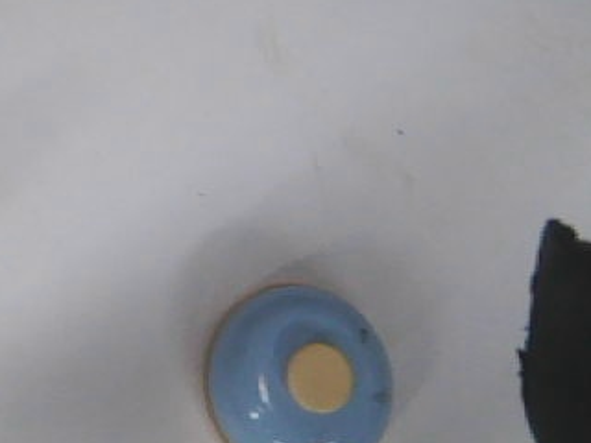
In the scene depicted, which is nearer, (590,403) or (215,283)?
(590,403)

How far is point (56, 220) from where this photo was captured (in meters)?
0.306

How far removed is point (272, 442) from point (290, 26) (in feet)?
0.491

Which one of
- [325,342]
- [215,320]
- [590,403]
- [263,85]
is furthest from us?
[263,85]

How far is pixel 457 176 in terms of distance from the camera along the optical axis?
33.6 cm

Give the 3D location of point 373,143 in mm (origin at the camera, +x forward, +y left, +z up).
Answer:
(333, -29, 29)

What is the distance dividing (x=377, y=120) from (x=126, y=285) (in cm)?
10.9

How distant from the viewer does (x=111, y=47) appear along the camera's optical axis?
32.2 cm

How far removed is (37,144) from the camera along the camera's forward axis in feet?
1.016

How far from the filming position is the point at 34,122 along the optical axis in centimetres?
31.1

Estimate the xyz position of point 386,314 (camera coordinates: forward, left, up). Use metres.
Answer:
(0.321, -0.030, -0.031)

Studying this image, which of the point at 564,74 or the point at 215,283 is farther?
the point at 564,74

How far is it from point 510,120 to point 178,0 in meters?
0.131

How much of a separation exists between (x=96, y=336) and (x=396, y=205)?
114mm

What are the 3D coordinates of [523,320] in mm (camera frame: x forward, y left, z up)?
(329, -77, -33)

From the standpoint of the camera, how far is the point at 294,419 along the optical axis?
0.884 ft

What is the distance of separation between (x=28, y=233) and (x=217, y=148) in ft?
0.235

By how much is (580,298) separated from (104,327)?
0.224m

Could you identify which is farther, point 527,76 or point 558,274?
point 527,76

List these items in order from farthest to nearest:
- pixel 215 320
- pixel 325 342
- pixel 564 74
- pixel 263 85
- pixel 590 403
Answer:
pixel 564 74 → pixel 263 85 → pixel 215 320 → pixel 325 342 → pixel 590 403

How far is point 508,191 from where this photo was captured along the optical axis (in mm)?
339

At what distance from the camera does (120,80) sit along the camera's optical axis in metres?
0.320

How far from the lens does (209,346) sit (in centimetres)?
30.7
